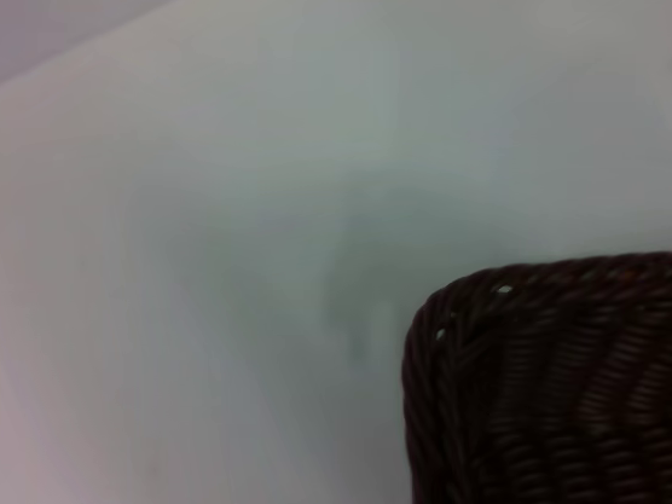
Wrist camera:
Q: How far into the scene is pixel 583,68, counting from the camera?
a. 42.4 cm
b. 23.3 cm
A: a
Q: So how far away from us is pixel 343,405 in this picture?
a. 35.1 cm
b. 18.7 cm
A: a
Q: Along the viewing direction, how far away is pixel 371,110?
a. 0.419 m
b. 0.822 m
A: a
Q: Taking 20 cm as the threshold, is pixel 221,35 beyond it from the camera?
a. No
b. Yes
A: b
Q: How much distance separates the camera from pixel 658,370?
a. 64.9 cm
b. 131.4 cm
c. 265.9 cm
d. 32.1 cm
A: d
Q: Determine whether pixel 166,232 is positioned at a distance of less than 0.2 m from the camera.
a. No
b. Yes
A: a
